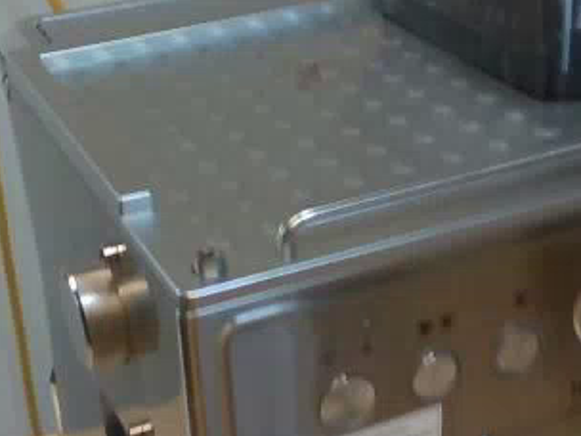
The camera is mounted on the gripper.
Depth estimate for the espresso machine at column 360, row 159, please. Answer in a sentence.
From the lens, the espresso machine at column 360, row 159 is about 37.9 cm away.
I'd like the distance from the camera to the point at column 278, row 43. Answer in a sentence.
Relative to the camera, the point at column 278, row 43 sits at a depth of 48.4 cm.
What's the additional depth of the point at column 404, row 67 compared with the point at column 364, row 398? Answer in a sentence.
Along the optical axis, the point at column 404, row 67 is offset behind the point at column 364, row 398 by 10.4 cm.
